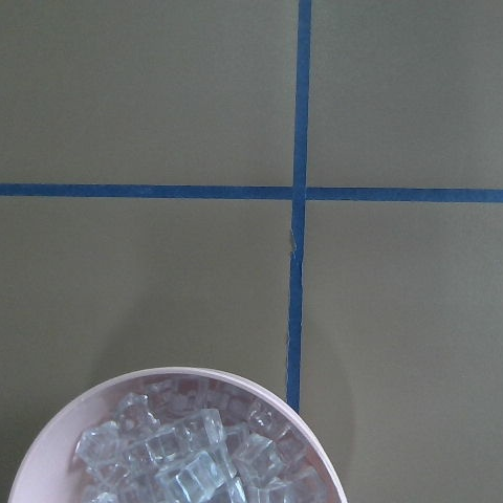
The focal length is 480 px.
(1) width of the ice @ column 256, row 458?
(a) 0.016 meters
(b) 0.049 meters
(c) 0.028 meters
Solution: c
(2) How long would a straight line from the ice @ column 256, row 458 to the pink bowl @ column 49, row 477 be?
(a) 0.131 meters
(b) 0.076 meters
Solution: a
